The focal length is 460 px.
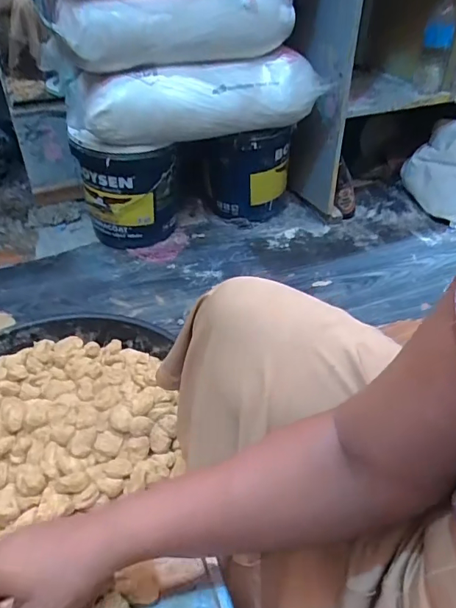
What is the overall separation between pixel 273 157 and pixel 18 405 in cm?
91.4

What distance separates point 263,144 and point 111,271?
1.796ft

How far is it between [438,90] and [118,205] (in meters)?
0.906

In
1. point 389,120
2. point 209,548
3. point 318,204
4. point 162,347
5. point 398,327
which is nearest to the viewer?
point 209,548

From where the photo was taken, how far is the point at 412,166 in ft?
4.795

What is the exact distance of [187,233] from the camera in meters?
1.432

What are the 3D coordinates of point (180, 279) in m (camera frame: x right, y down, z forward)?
(-0.134, -0.069, 1.291)

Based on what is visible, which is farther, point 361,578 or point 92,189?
point 92,189

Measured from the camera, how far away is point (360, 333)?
0.467 m

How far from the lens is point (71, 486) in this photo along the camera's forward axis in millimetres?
659

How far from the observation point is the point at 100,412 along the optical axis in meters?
0.774

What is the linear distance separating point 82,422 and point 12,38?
213.7cm

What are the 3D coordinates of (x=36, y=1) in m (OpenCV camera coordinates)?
(-0.596, -0.942, 1.426)

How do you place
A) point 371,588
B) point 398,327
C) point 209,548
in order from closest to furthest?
1. point 209,548
2. point 371,588
3. point 398,327

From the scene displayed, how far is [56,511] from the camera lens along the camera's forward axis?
0.641m

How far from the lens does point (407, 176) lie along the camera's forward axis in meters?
1.480

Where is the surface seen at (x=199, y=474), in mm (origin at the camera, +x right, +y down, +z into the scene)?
(-23, 141, 380)

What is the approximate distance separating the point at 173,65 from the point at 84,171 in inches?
15.48

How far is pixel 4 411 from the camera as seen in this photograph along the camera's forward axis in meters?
0.751

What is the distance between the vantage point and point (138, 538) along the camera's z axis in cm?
35.5

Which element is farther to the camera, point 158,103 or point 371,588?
point 158,103

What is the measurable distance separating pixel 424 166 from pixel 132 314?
39.59 inches

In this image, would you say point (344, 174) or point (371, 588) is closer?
point (371, 588)
